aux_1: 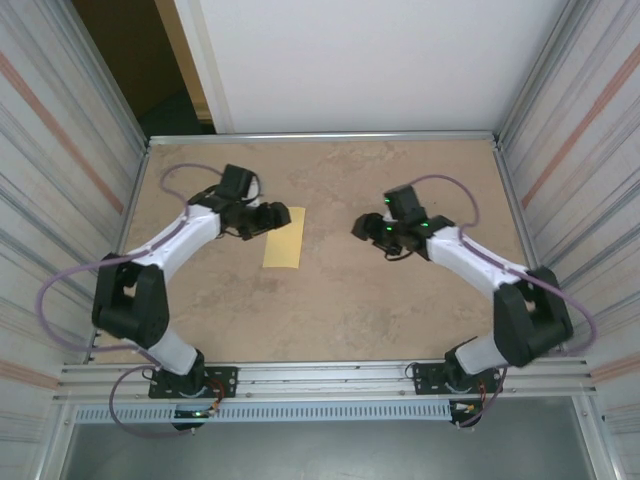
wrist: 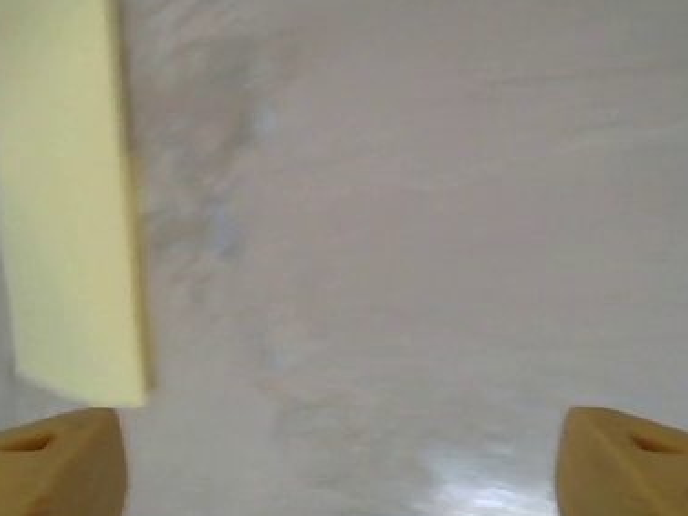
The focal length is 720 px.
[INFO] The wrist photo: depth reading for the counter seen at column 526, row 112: 0.180 m
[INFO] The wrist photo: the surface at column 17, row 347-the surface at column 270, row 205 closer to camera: the surface at column 270, row 205
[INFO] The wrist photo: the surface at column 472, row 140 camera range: 0.190 m
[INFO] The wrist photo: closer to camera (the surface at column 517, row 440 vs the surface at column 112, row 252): the surface at column 517, row 440
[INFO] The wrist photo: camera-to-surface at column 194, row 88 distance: 0.244 m
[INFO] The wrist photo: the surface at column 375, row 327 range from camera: 0.219 m
